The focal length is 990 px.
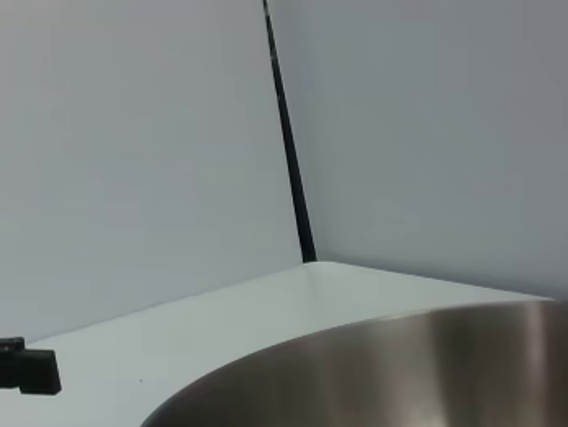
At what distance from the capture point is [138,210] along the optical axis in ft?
3.07

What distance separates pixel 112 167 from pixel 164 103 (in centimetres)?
8.0

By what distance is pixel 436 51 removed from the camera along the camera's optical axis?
0.79m

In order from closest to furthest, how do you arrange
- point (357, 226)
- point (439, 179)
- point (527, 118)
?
point (527, 118) → point (439, 179) → point (357, 226)

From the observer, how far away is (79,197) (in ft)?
2.96

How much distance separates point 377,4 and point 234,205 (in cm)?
25.4

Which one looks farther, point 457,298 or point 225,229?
point 225,229

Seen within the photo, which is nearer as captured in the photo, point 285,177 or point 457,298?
point 457,298

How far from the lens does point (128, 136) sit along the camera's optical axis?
925 millimetres

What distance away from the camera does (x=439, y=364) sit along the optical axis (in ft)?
1.38

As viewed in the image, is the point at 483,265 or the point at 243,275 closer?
the point at 483,265

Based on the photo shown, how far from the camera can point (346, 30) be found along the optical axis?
88.7 centimetres

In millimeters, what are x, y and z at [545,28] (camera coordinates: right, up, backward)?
(174, 123, -695)

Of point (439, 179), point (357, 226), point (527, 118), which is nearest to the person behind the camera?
point (527, 118)

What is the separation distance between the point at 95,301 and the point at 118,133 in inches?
6.29

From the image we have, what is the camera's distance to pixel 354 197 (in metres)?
0.95

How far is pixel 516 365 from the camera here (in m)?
0.41

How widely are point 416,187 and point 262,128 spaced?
20.3 centimetres

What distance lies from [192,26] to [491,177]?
33.5 centimetres

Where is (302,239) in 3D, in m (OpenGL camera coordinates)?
(0.019, -0.027, -1.036)

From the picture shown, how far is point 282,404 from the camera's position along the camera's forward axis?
40.0cm

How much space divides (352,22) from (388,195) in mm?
155

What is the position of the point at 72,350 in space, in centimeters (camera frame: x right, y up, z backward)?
(-18.2, -11.8, -83.8)
